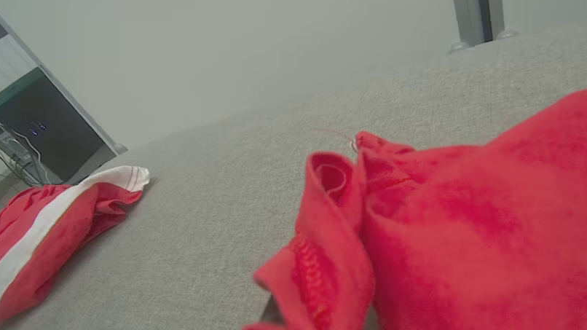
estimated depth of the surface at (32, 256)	274 mm.
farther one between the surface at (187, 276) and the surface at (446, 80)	The surface at (446, 80).
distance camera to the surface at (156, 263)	240 mm.
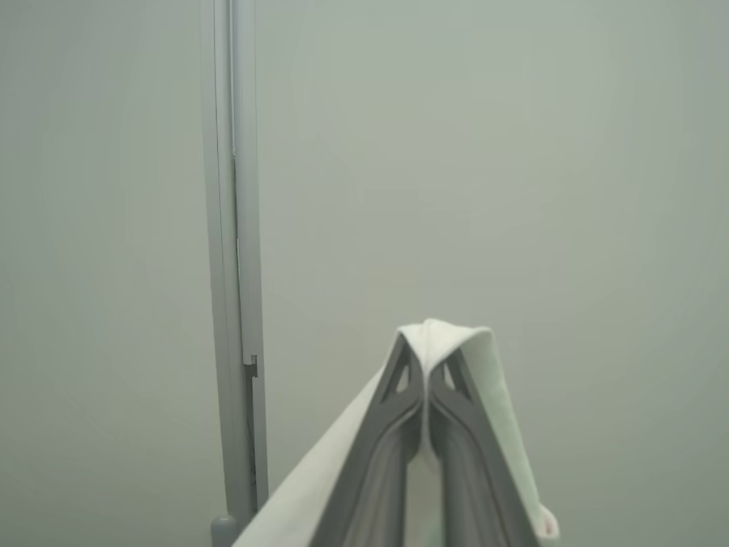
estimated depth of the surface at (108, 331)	616 mm.
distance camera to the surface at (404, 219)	609 mm.
